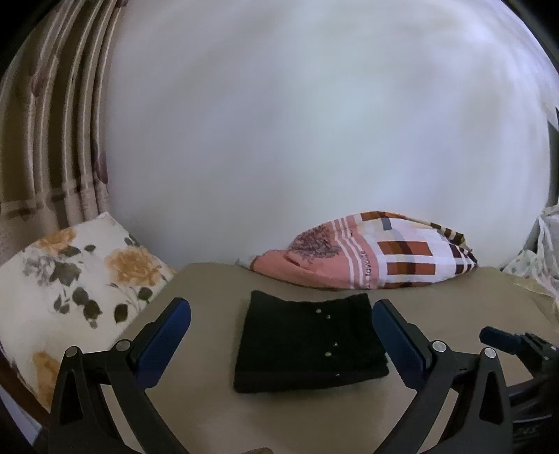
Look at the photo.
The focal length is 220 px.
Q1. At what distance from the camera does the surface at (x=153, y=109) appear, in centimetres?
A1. Depth: 60.9cm.

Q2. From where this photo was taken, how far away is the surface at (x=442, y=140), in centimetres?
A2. The surface at (x=442, y=140) sits about 54.6cm away.

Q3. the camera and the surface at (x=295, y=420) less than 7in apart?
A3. no

